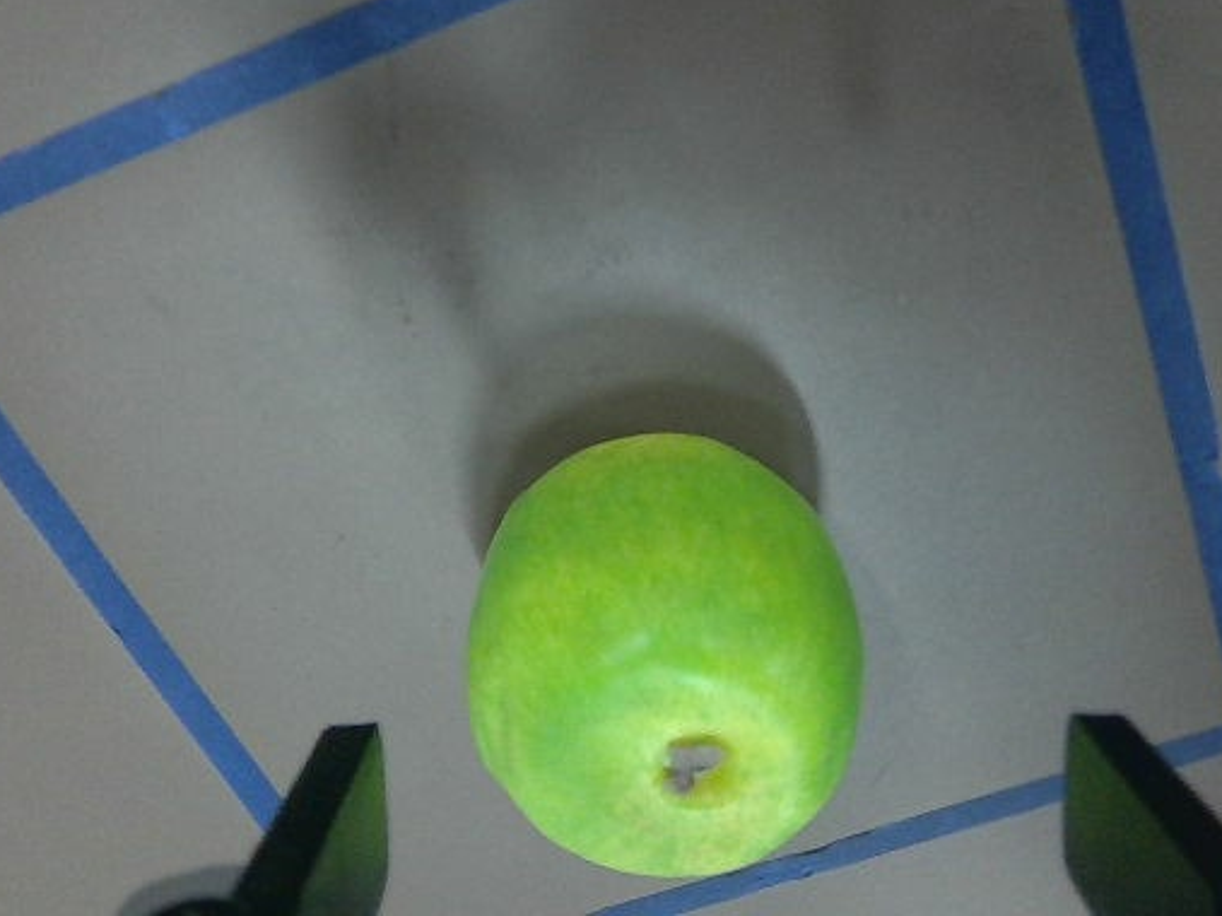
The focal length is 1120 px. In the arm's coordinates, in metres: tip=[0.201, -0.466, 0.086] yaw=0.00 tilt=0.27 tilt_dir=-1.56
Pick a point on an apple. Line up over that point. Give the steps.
Apple: at (664, 627)
Spot straight below the gripper: (702, 597)
Gap right in the image ≈ -0.007 m
Gap up in the image ≈ -0.005 m
Image right, in the arm's axes = (cos(yaw), sin(yaw)) = (cos(0.00), sin(0.00)) = (1.000, 0.000)
Image up, in the arm's axes = (-sin(yaw), cos(yaw)) = (0.000, 1.000)
Move = gap right × image right + gap up × image up = -0.007 × (1.000, 0.000) + (-0.005) × (0.000, 1.000) = (-0.007, -0.005) m
Target = tip + move = (0.201, -0.466) + (-0.007, -0.005) = (0.194, -0.471) m
Length of the move = √((-0.007)² + (-0.005)²) = 0.009 m
Lined up already (within 0.02 m)? 0.009 < 0.02, so yes
